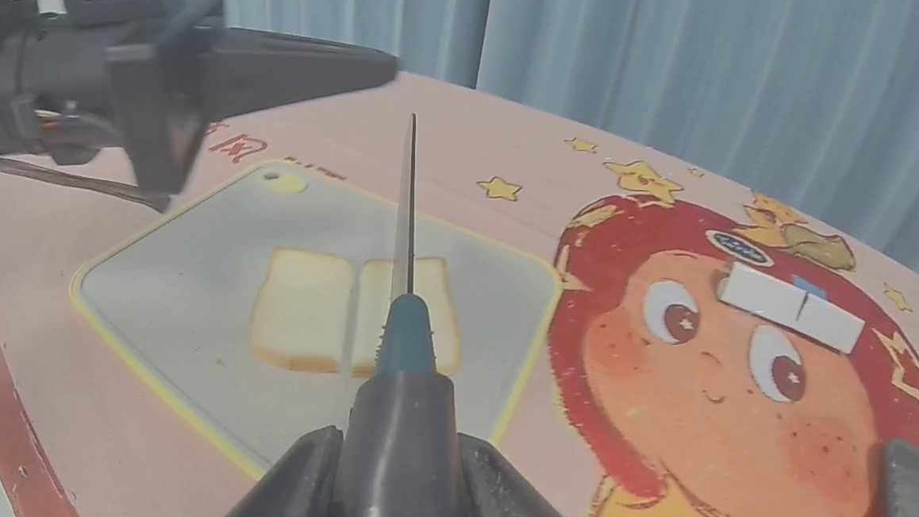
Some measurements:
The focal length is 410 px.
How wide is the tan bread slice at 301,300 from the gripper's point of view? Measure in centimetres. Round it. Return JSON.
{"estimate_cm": 5}

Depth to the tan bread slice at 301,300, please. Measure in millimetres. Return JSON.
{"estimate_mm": 209}

